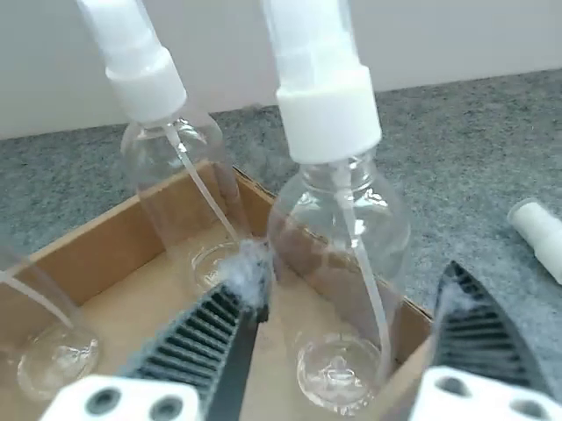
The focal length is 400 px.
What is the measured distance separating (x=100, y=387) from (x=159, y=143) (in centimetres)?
9.6

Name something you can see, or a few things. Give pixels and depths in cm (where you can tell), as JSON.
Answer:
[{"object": "capped bottle", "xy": [338, 220]}, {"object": "cardboard box", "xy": [97, 254], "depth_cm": 20.4}]

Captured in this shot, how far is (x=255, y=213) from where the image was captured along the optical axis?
8.35 inches

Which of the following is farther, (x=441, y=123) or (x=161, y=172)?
(x=441, y=123)

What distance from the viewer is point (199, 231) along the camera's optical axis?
0.184m

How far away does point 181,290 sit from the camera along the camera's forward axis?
211 millimetres

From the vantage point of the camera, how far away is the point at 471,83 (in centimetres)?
31.5

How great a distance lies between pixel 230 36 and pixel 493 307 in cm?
26.9

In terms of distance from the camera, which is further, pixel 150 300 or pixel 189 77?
pixel 189 77

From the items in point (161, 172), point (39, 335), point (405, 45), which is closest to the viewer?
point (161, 172)

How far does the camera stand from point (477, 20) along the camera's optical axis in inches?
11.44

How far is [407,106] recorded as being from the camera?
1.002 feet

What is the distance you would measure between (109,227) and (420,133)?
0.690 ft

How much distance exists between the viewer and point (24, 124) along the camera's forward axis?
35.4 cm

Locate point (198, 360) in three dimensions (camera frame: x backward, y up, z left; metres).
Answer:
(-0.082, -0.031, 0.017)

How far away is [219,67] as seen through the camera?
31.6 cm

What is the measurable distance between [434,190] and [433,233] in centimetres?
3.5

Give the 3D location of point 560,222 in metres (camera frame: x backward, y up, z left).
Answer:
(-0.189, -0.006, -0.133)
